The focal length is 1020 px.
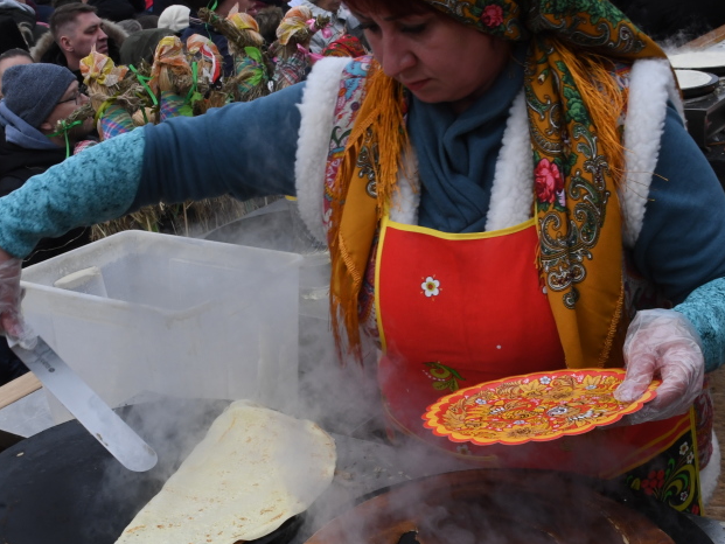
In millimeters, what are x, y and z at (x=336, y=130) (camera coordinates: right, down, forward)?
(-44, -249, 1833)

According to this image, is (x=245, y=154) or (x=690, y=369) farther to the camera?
(x=245, y=154)

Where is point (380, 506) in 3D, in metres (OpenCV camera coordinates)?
(0.02, 0.33, 1.43)

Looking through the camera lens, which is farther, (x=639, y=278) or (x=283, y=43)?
(x=283, y=43)

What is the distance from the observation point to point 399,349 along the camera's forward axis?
5.88 feet

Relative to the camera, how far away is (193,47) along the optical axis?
394 centimetres

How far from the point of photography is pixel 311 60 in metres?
4.41

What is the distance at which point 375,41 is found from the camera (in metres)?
1.63

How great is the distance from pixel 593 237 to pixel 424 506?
1.71 ft

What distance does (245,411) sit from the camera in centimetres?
177

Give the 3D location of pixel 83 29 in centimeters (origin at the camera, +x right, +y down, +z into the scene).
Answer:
(-140, -121, 533)

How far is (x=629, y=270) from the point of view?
5.65 feet

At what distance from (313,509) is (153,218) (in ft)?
6.13

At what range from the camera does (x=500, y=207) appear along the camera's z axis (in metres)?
1.66

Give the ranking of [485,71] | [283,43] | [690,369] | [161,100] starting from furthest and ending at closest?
[283,43] > [161,100] > [485,71] > [690,369]

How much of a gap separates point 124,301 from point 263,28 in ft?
12.8

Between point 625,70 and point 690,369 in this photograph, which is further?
point 625,70

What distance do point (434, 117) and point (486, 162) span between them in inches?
4.7

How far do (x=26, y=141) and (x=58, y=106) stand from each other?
20 centimetres

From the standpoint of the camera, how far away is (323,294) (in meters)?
2.57

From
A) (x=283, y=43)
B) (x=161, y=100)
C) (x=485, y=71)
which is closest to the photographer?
(x=485, y=71)

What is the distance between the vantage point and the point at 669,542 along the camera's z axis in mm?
1279

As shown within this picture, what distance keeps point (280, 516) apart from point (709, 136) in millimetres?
3134
